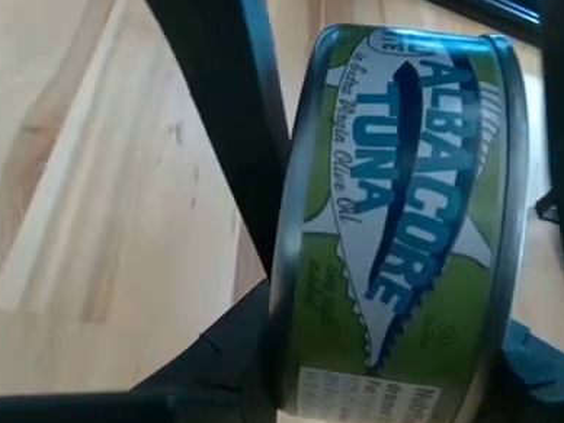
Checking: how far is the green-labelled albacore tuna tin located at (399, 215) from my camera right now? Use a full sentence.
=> The green-labelled albacore tuna tin located at (399, 215) has a depth from the camera of 64 mm.
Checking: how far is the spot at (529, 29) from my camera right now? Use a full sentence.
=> The spot at (529, 29) has a depth from the camera of 441 mm.
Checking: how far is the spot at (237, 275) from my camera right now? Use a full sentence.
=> The spot at (237, 275) has a depth from the camera of 212 mm.
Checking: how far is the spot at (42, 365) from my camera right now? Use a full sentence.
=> The spot at (42, 365) has a depth from the camera of 168 mm.
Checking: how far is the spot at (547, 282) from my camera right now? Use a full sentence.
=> The spot at (547, 282) has a depth from the camera of 279 mm.
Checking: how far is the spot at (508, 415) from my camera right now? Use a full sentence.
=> The spot at (508, 415) has a depth from the camera of 62 mm.
